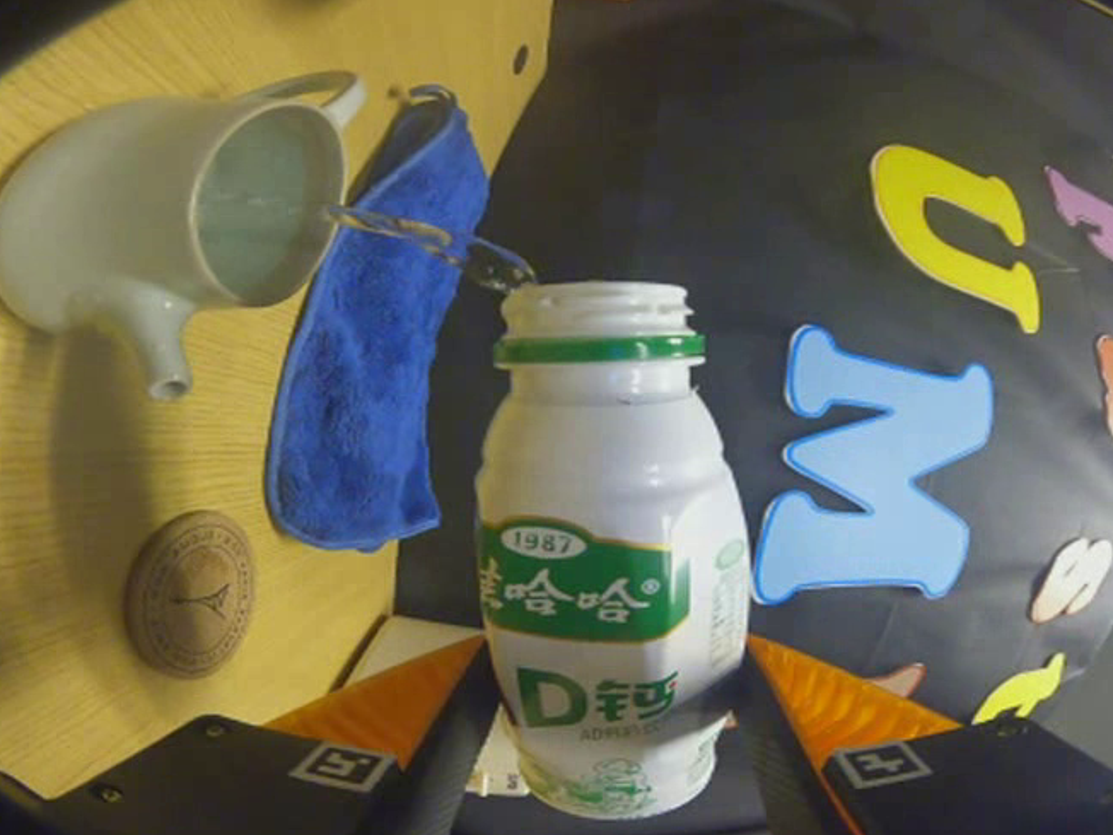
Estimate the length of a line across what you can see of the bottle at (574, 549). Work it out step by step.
True size ≈ 5.6 cm
Edge pixels: (477, 549), (746, 549)
Apparent size = 746 - 477 = 269 px
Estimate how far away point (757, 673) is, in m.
0.117
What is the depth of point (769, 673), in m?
0.113
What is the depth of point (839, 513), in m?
0.516
